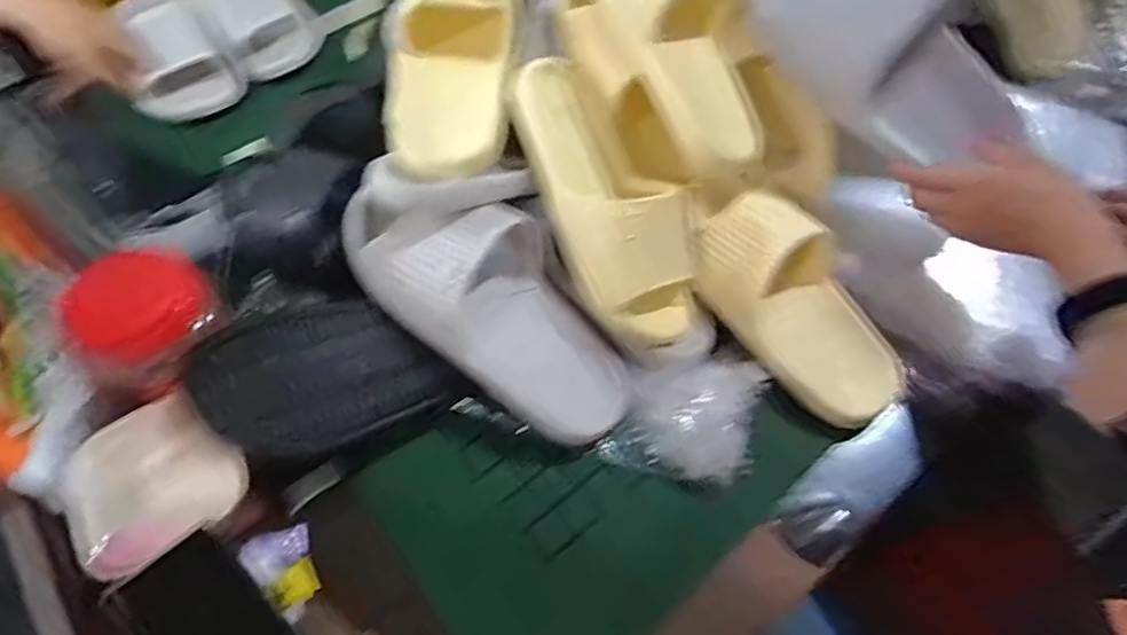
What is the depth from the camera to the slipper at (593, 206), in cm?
52.6
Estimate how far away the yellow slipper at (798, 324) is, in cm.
54.3
